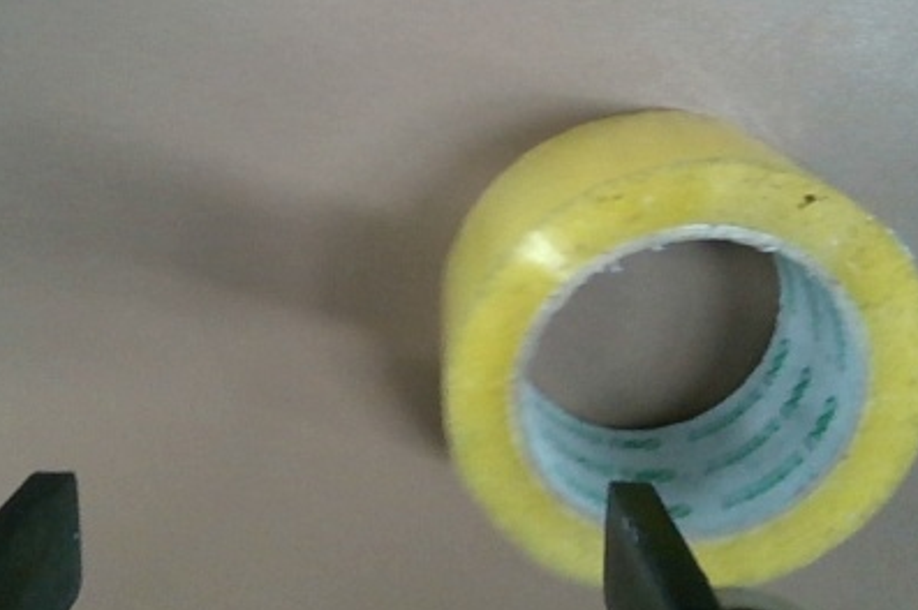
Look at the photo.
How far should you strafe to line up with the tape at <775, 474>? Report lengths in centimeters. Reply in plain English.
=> Just about 10.3 cm right.
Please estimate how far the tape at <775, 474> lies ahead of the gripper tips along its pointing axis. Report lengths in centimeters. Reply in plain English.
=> About 5.4 cm.
